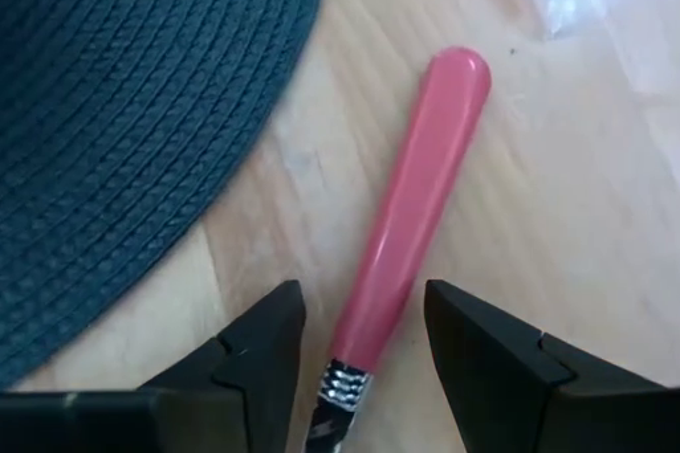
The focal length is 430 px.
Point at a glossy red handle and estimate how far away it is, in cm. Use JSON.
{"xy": [414, 216], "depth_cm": 10.0}
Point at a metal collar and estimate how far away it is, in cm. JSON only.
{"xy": [342, 383], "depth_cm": 9.5}
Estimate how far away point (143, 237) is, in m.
0.10
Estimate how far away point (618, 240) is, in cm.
11.1
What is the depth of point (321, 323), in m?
0.10
